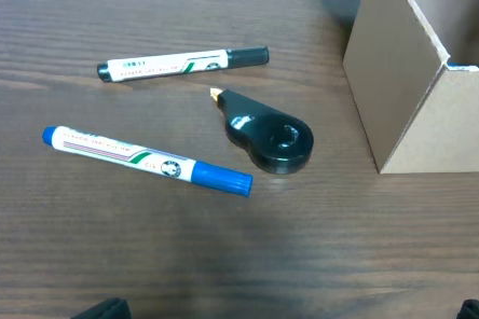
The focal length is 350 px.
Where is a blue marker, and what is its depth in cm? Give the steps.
Pixel: (80, 143)
Endpoints: (43, 133), (251, 186)
Apparent size = √((251 - 43)² + (186 - 133)²) = 215 px
True size ≈ 14.0 cm
Distance from the camera = focal length · true size / apparent size = 350 · 14.0 / 215 = 22.8 cm
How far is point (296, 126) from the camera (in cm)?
25.4
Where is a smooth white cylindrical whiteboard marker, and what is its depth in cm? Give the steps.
Pixel: (119, 70)
Endpoints: (97, 72), (268, 56)
Apparent size = √((268 - 97)² + (72 - 56)²) = 172 px
True size ≈ 13.9 cm
Distance from the camera = focal length · true size / apparent size = 350 · 13.9 / 172 = 28.3 cm
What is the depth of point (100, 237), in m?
0.208
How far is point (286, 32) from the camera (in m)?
0.353
